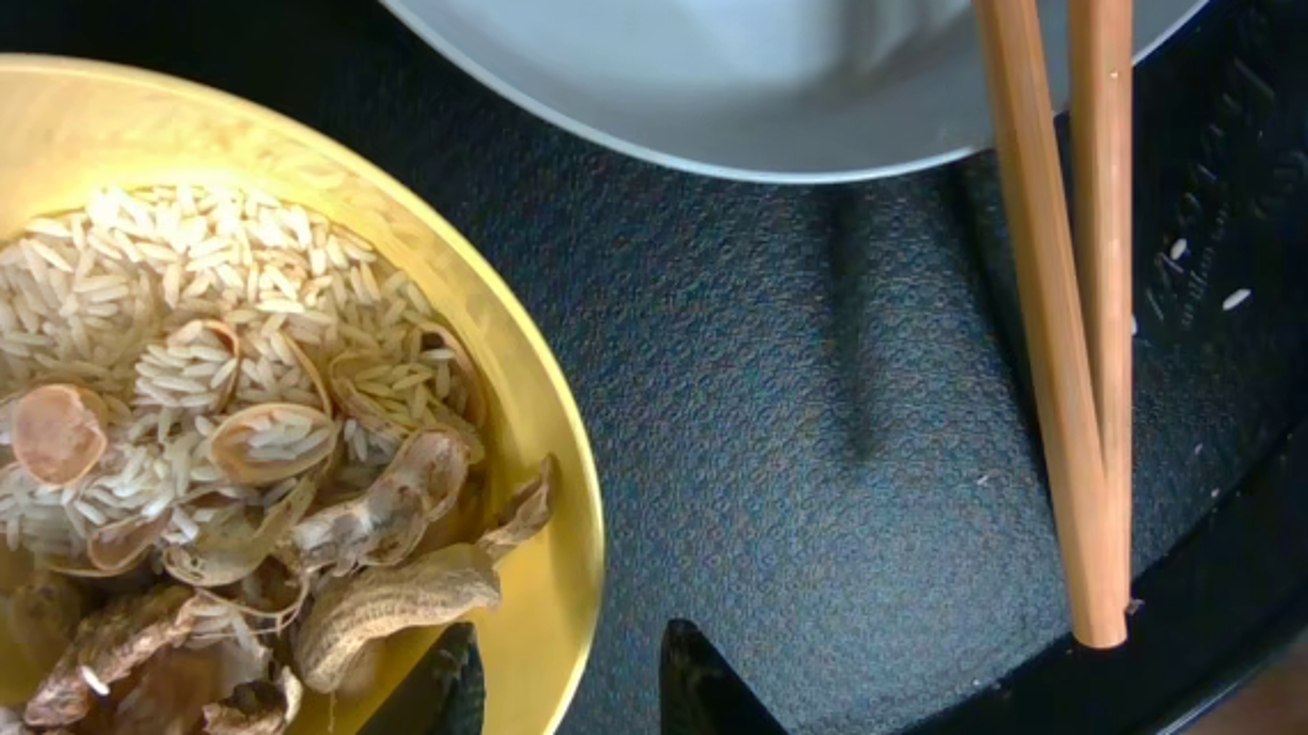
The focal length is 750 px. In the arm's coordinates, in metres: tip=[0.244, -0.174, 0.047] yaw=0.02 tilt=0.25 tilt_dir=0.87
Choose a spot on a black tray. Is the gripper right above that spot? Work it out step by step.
Black tray: pixel (776, 322)
Going straight down, the gripper lands at: (551, 592)
Error right in the image ≈ 0.051 m
Error up in the image ≈ 0.034 m
Image right, in the arm's axes = (cos(yaw), sin(yaw)) = (cos(0.02), sin(0.02)) = (1.000, 0.020)
Image up, in the arm's axes = (-sin(yaw), cos(yaw)) = (-0.020, 1.000)
Move = error right * image right + error up * image up = 0.051 * (1.000, 0.020) + 0.034 * (-0.020, 1.000) = (0.050, 0.035) m
Target = tip + move = (0.244, -0.174) + (0.050, 0.035) = (0.294, -0.139) m
Length of the move = sqrt(0.050^2 + 0.035^2) = 0.061 m
Lined up (within 0.02 m)? 0.061 >= 0.02, so no
